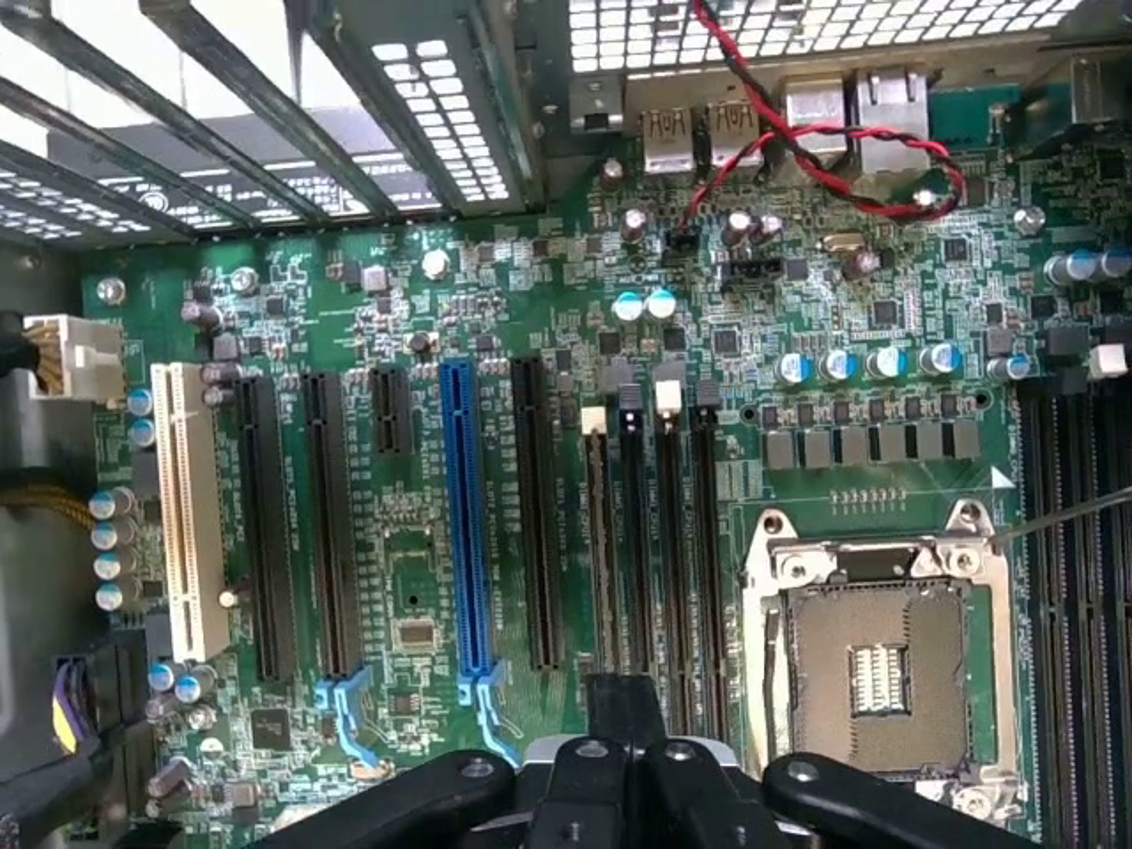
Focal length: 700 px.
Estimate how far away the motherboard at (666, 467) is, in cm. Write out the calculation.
True size: about 27.7 cm
Opposite edges: (100, 475), (1025, 463)
Apparent size = sqrt((1025 - 100)^2 + (475 - 463)^2) = 925 px
Depth = focal length * true size / apparent size = 700 * 27.7 / 925 = 21.0 cm
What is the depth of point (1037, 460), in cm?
19.3
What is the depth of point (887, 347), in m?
0.192
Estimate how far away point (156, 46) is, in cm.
11.0
